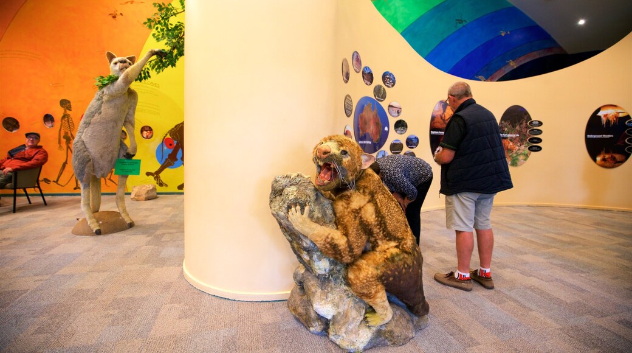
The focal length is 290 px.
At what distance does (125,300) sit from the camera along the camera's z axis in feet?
6.77

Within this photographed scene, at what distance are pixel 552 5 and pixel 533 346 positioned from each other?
8646 mm

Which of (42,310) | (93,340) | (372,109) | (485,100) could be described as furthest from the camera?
(485,100)

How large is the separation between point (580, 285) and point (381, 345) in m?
2.11

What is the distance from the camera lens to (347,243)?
1521 millimetres

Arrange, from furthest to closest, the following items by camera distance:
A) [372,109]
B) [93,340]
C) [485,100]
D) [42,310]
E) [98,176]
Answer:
[485,100], [372,109], [98,176], [42,310], [93,340]

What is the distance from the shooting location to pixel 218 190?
204 centimetres

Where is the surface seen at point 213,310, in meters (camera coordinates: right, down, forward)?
(-0.69, 0.91, 1.96)

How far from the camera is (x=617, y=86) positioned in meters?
5.90

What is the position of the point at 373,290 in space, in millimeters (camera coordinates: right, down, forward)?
(302, 596, 1525)

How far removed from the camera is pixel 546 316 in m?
2.02

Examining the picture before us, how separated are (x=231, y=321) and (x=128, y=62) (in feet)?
11.3

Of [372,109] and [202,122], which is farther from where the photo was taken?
[372,109]

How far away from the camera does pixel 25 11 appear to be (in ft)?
18.0

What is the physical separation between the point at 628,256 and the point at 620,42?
16.4ft

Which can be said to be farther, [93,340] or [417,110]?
[417,110]

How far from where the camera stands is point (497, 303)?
86.8 inches

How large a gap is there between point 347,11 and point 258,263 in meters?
3.17

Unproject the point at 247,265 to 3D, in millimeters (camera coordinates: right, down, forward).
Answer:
(-488, 626, 2053)

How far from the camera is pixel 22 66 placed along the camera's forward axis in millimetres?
5562

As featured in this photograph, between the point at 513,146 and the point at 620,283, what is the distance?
469 centimetres

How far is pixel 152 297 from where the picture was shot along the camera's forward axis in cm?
211
